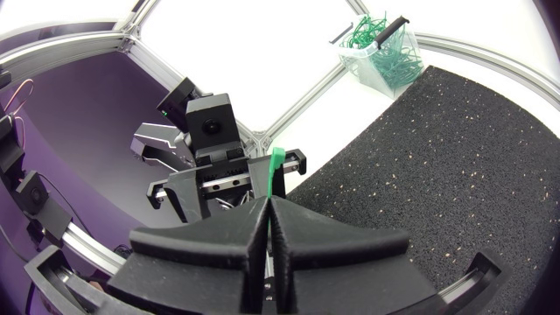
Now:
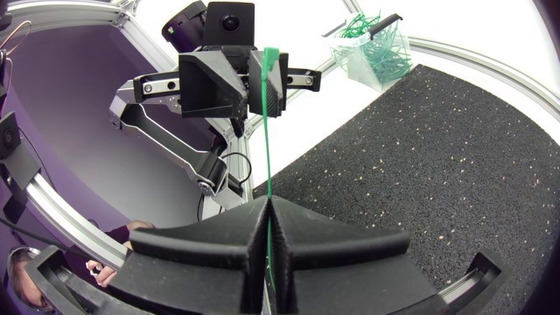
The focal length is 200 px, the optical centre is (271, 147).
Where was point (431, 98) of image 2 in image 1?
[443, 105]
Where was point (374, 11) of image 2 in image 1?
[380, 13]
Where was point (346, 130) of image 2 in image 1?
[360, 143]
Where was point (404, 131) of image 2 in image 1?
[417, 143]
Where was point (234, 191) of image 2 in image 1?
hidden
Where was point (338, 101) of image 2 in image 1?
[351, 109]
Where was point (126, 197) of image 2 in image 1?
[151, 210]
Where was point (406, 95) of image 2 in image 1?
[418, 103]
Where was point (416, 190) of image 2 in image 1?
[427, 207]
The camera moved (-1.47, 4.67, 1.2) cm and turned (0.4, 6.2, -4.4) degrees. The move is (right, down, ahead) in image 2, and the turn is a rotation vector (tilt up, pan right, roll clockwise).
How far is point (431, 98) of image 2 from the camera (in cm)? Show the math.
Same point in image 1: (443, 105)
Lens distortion: too large to triangulate
Depth by eye ≈ 31.8 cm
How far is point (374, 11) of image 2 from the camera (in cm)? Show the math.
Same point in image 1: (380, 13)
Lens distortion: too large to triangulate
Depth by eye ≈ 41.2 cm
